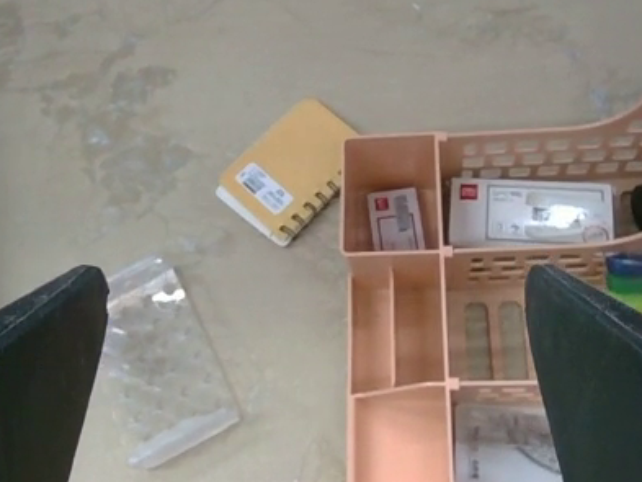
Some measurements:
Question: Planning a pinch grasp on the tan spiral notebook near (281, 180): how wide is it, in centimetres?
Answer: 11 centimetres or so.

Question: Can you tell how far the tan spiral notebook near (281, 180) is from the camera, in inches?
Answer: I'd say 22 inches.

